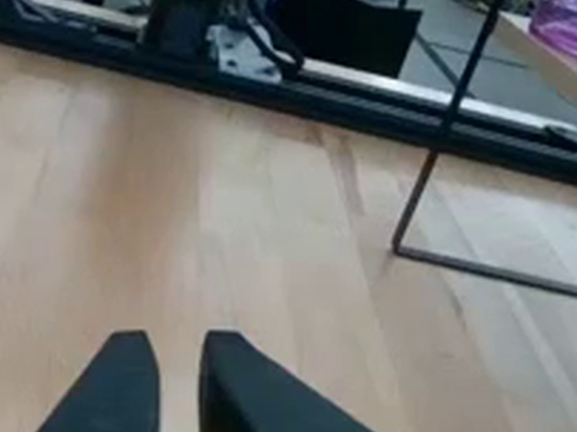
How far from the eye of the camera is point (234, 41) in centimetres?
77.4

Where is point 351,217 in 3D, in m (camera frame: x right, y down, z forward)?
(0.035, 0.001, 0.595)

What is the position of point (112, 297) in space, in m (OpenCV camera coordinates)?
(-0.081, 0.037, 0.418)

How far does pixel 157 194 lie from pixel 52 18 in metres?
0.26

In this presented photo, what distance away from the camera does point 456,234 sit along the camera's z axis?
2.027 ft

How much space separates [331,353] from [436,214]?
22.8 centimetres

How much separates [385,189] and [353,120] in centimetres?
11.5

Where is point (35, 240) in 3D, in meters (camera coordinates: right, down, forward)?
(-0.125, 0.012, 0.443)

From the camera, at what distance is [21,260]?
422 millimetres

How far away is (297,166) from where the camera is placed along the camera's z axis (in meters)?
0.64

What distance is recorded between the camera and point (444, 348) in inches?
18.91

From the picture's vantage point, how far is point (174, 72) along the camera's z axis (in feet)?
2.38

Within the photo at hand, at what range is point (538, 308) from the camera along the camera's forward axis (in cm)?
55.9

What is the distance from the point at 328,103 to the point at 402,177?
9.8 centimetres

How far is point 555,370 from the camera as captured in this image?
0.50 meters

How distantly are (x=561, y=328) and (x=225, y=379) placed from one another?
48.0 cm

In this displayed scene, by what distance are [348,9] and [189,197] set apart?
2.55 m

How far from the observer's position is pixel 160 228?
0.50 meters
